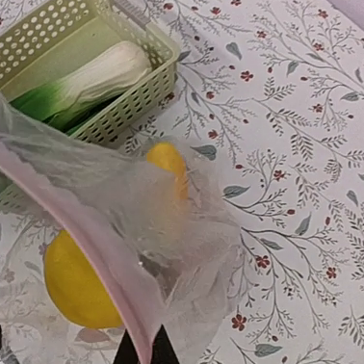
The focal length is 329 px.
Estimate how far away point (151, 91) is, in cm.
38.0
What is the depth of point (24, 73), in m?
0.470
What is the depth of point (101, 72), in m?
0.361
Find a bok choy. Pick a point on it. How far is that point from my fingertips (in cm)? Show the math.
Where the fingertips would meet: pixel (145, 334), depth ≈ 9.3 cm
Bok choy: pixel (92, 77), depth ≈ 36.4 cm
Forward = object depth − fingertip depth = 36.4 − 9.3 = 27.1 cm
Right of the fingertips ≈ -5.7 cm
Down from the fingertips ≈ -15.4 cm
Distance = √(forward² + right² + down²) = √(27.1² + (-5.7)² + (-15.4)²) = 31.7 cm
